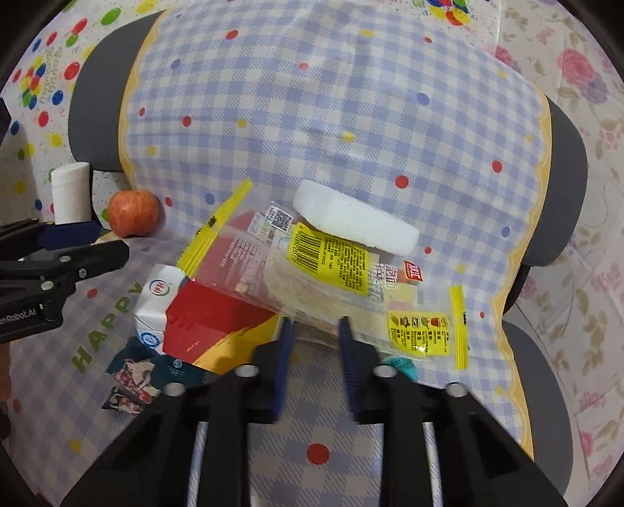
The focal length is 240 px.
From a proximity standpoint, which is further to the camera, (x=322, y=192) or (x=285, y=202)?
(x=285, y=202)

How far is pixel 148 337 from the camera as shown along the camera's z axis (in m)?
0.127

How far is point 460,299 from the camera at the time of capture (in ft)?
0.595

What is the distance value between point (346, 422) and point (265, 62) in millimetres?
330

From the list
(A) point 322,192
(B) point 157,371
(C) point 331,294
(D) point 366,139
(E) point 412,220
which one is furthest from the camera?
(E) point 412,220

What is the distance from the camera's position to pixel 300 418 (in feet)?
0.454

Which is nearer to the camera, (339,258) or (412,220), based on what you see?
(339,258)

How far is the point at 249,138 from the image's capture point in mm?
219

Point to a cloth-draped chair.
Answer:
(561,156)

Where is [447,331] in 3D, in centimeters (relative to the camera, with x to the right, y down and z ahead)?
(10.6, 5.2, 16.6)

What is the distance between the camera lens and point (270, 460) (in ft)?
0.360

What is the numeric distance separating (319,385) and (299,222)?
13.2cm

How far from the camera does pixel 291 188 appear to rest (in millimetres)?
253

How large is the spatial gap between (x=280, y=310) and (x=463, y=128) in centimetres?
26.5

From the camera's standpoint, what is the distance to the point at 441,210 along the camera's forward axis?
0.247 meters

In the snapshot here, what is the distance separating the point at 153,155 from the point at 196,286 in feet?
0.721

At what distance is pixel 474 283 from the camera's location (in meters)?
0.274

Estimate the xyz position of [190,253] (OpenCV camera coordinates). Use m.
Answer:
(-0.078, -0.008, 0.138)
